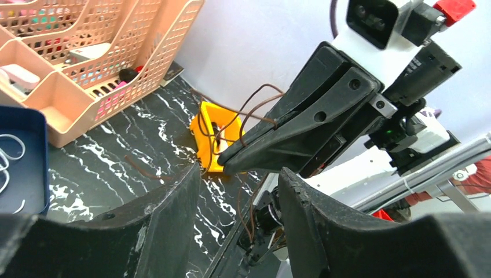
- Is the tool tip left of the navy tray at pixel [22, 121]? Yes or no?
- no
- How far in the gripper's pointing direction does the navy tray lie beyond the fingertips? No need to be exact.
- roughly 199mm
